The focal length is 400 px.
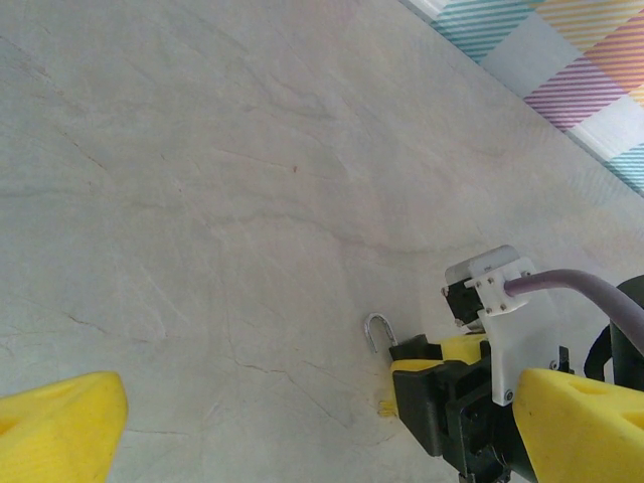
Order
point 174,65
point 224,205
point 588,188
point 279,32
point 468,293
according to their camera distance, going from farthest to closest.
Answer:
point 588,188 > point 279,32 > point 174,65 > point 224,205 > point 468,293

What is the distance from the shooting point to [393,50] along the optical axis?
0.452 meters

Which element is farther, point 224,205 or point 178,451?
point 224,205

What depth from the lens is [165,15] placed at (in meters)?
0.327

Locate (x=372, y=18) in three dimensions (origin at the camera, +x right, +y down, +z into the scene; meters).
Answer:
(0.066, -0.260, 0.455)

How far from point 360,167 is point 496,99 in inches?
10.77

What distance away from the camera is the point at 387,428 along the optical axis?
0.953ft

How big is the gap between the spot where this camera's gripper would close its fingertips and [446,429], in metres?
0.172

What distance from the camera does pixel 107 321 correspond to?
23.4cm

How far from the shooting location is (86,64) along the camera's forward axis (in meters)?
0.282

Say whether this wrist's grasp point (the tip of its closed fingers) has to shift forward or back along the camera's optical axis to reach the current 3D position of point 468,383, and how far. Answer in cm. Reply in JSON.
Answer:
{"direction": "forward", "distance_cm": 13.5}

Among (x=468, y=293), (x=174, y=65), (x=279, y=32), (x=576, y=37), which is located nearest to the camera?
(x=468, y=293)

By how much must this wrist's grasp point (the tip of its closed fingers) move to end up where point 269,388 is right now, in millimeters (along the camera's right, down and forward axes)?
(-32, 62, 170)

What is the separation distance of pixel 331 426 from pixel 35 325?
0.635 ft

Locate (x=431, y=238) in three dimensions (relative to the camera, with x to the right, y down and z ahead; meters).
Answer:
(0.109, -0.004, 0.376)

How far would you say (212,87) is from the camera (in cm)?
32.4

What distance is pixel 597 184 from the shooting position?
0.561 metres

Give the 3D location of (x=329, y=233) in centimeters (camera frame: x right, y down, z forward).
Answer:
(1.1, -0.7, 32.6)

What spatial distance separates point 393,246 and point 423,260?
3.3 centimetres

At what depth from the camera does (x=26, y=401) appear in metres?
0.074

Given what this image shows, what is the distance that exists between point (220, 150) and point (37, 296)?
0.517ft

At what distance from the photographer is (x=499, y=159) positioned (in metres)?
0.471

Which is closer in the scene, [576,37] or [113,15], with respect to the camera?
[113,15]

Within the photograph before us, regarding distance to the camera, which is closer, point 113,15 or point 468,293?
point 468,293

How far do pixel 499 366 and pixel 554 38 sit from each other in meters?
0.474

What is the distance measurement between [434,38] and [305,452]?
0.490 meters

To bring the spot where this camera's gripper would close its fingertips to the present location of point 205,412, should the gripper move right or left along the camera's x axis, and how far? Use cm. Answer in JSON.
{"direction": "left", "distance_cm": 6.9}
